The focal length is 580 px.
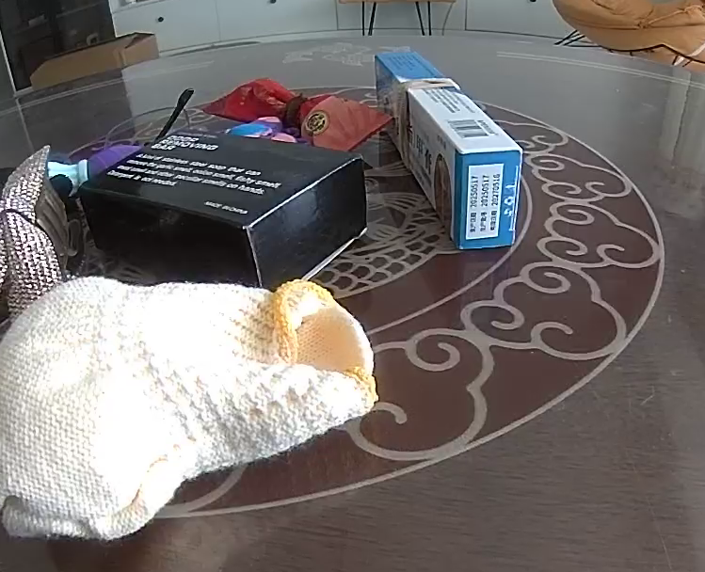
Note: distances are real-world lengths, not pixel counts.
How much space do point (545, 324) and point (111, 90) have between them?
0.485 metres

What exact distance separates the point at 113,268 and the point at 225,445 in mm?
131

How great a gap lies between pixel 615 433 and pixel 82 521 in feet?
0.438

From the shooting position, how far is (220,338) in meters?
0.133

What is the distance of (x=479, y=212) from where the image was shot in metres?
0.200

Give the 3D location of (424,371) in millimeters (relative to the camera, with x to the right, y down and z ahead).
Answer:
(20, 24, 162)

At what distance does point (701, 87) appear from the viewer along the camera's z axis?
438 mm

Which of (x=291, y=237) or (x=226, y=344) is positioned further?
(x=291, y=237)

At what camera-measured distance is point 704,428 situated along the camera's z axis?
5.39 inches

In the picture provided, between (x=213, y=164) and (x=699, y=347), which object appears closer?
(x=699, y=347)

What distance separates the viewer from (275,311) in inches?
5.72

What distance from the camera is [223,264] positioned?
0.184 meters

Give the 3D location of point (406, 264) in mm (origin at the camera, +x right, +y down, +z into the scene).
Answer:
(19, -8, 206)

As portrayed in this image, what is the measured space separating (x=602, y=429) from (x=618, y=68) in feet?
1.434

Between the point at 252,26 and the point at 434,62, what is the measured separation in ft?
8.671

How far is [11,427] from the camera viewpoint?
104mm

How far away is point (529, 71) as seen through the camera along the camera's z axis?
0.429 m

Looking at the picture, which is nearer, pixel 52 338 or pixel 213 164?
pixel 52 338

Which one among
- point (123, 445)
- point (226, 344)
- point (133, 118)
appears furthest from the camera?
point (133, 118)

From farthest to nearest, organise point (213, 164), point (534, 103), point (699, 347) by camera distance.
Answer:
point (534, 103) → point (213, 164) → point (699, 347)

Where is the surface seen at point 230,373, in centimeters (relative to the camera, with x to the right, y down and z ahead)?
(-2.7, 1.8, 12.5)

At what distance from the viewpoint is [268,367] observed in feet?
0.423

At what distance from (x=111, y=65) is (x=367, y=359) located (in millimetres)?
2984
